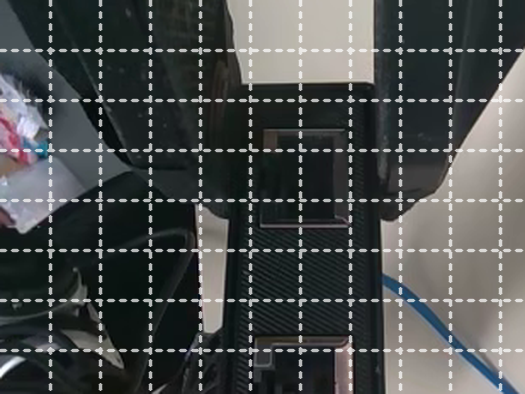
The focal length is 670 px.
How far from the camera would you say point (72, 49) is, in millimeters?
approx. 71 millimeters
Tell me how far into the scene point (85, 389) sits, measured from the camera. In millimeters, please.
approx. 333 millimeters
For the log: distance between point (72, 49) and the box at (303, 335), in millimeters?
approx. 42 millimeters
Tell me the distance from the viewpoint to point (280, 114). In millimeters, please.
approx. 95 millimeters
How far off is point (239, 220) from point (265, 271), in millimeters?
approx. 8 millimeters
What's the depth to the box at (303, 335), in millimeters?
approx. 85 millimeters
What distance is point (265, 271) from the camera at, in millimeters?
approx. 88 millimeters
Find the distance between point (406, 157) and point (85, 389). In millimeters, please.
approx. 290 millimeters
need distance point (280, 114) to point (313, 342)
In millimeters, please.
approx. 32 millimeters
